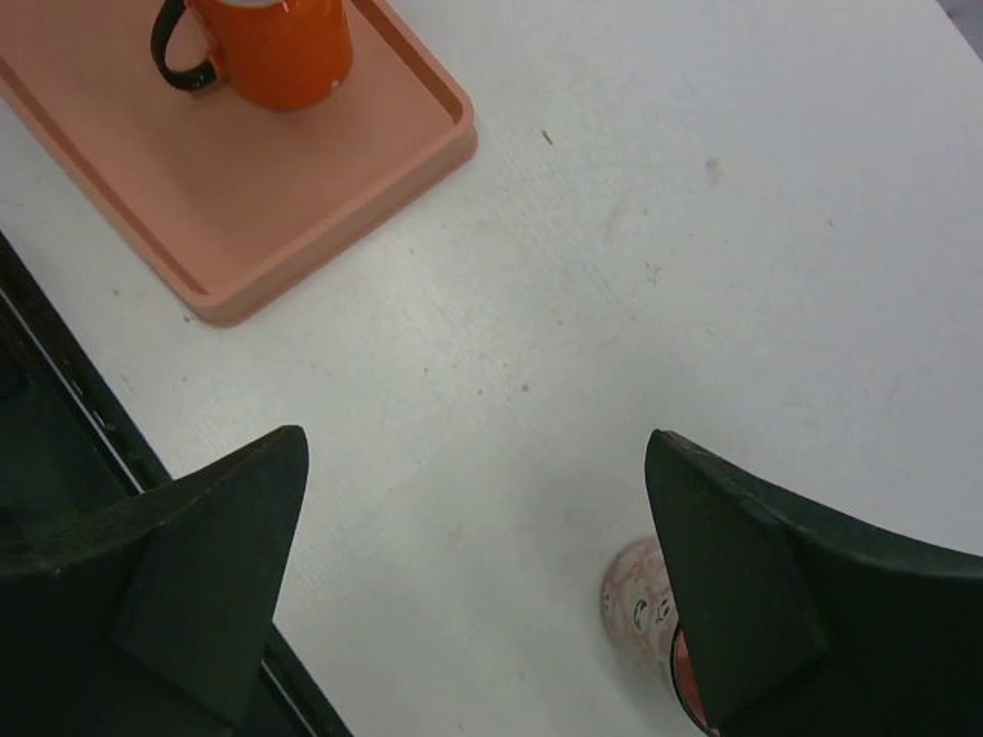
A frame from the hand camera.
<question>To line up with the handle, should the gripper sidestep left or right?</question>
<answer>left</answer>
<question>Say right or left: where are the gripper jaws relative to the mug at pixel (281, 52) in the photo?</question>
<answer>right</answer>
